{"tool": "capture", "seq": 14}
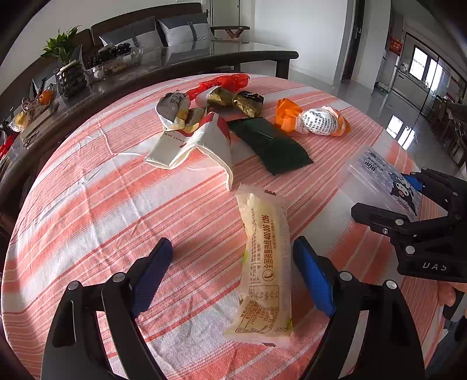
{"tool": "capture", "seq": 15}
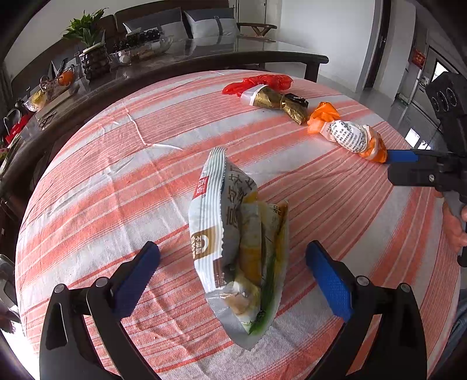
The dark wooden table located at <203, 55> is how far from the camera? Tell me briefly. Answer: Roughly 13.5 inches from the viewpoint.
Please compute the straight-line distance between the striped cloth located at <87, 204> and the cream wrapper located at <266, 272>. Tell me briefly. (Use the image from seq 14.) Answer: Straight line: 6.9 inches.
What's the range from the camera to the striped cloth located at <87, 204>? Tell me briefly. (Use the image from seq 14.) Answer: Somewhere near 5.4 inches.
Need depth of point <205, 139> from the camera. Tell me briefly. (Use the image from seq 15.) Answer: The depth is 7.0 inches.
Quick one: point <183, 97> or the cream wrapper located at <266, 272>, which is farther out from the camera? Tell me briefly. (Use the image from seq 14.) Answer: Looks like point <183, 97>.
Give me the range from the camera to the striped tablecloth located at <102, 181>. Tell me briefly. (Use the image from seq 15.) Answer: Close to 5.8 inches.
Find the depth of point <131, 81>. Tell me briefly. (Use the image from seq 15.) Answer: It's about 10.8 inches away.
